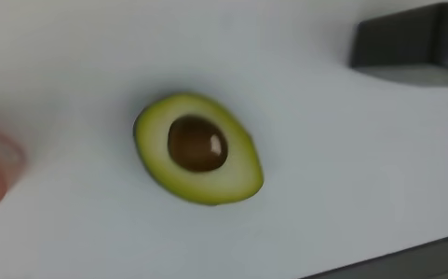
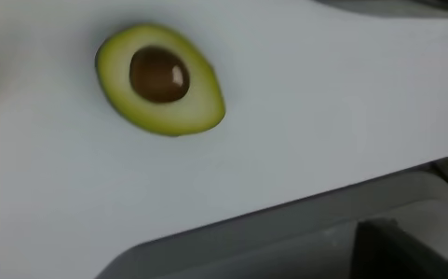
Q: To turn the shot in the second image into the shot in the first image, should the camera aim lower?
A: No.
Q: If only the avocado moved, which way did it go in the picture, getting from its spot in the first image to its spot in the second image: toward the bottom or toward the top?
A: Toward the top.
